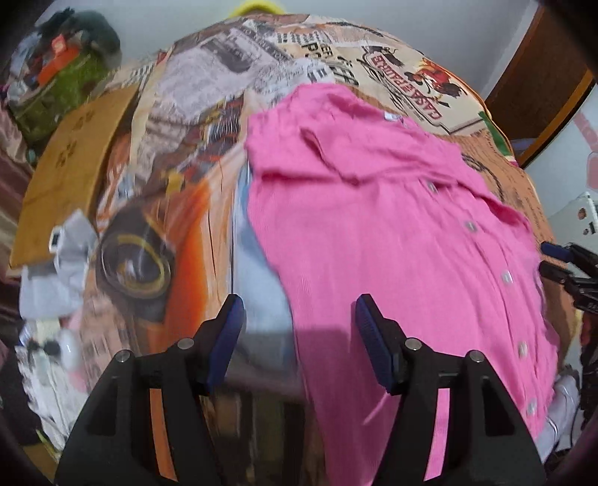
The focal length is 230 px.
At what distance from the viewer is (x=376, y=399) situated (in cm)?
9.7

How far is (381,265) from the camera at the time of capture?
0.14 metres

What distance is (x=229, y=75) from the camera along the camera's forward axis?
0.41 meters

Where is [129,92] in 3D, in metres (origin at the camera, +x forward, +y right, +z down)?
(0.395, -0.467, -0.406)

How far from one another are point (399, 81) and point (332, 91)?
0.34 metres

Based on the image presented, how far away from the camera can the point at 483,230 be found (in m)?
0.17

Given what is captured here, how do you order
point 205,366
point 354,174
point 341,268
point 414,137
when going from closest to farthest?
point 205,366 < point 341,268 < point 354,174 < point 414,137

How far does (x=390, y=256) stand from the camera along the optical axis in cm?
14.9

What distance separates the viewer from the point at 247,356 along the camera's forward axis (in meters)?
0.12

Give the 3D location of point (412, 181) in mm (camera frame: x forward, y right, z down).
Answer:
(203, 112, -59)

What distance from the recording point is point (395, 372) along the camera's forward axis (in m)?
0.06

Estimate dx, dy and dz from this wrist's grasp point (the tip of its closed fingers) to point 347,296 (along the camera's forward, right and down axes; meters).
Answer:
(0.004, 0.029, -0.001)

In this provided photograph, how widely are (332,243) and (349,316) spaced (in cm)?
5.3

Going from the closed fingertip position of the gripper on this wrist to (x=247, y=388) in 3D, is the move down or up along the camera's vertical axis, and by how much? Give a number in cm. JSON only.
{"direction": "down", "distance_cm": 5.0}

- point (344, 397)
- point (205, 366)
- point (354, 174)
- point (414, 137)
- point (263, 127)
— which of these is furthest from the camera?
point (414, 137)

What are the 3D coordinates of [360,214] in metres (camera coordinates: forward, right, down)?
(0.174, 0.047, -0.021)

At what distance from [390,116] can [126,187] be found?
446mm

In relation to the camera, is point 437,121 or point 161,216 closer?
point 161,216

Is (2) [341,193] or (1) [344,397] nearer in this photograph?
(1) [344,397]

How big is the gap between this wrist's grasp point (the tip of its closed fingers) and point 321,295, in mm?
15

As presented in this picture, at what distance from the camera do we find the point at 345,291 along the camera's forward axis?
136 millimetres

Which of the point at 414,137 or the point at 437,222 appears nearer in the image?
the point at 437,222

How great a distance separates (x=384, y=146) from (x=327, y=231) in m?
0.13

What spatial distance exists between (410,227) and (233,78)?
1.614 feet

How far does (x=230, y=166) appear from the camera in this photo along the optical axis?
24.8 centimetres

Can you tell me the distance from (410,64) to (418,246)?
23.50 inches

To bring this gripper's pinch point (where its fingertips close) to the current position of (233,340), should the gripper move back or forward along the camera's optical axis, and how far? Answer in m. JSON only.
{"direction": "back", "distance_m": 0.035}
